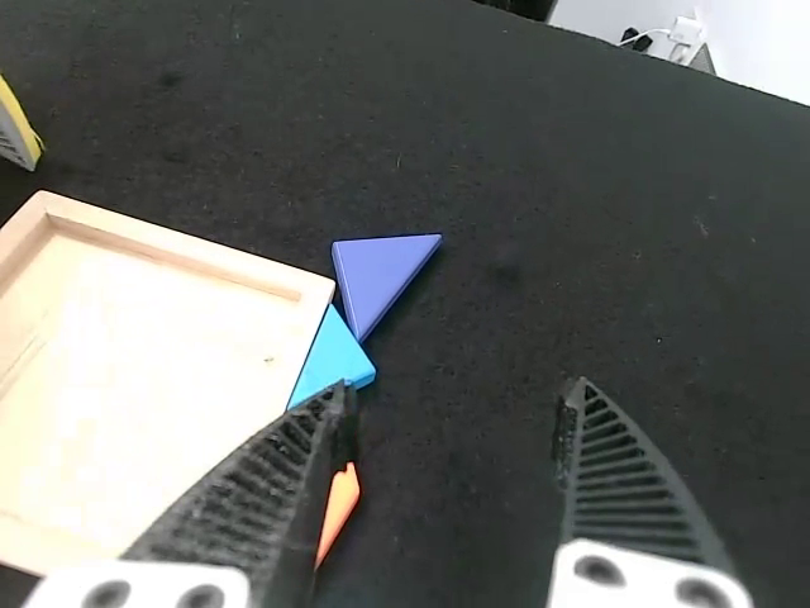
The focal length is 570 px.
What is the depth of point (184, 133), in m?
0.258
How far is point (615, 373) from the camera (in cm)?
22.1
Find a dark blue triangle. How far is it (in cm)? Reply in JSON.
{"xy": [380, 271], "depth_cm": 22.1}
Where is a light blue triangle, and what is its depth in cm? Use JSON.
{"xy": [332, 362], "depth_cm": 19.5}
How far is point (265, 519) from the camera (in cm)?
9.1
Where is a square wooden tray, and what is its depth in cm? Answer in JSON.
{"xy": [177, 257], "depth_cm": 21.4}
